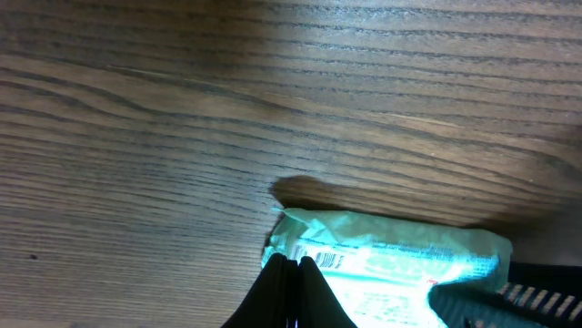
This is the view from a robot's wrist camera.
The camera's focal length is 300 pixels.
> Give me the range from the camera to the spot at pixel (490,35). Measure in millimetres. Just the number.
108
> How far is the spot at pixel (521,84) to the spot at pixel (167,16) in millimetres? Just the number.
137
> What's the range from the camera to the spot at pixel (377,52) in millimetres? Just the number.
109
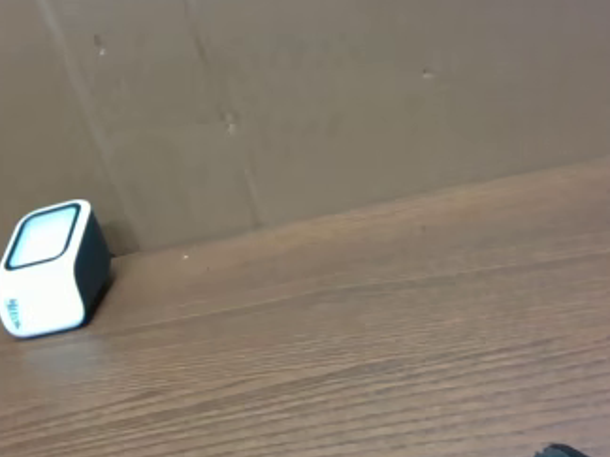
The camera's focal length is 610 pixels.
> Give me the range from the camera to the spot at pixel (166,21). Measure in millimetres. Just the number.
573
> How far is the spot at pixel (285,373) to the spot at pixel (166,21) in millimetres? Just the number.
353
> What's the range from the camera to the spot at pixel (479,365) in millimetres? Just the number.
377
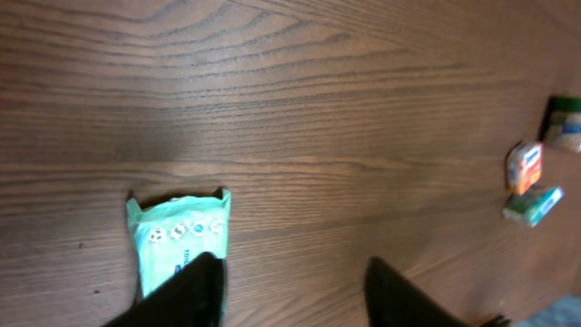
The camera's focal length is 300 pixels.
> Give me the range from the camera to the spot at pixel (350,308). Measure in millimetres. Just the number.
387
> How far is the spot at pixel (394,34) to the spot at pixel (350,308) in millimetres? Just the number.
335
> What's the range from the camera to the spot at pixel (492,160) in millimetres? Just the number.
458
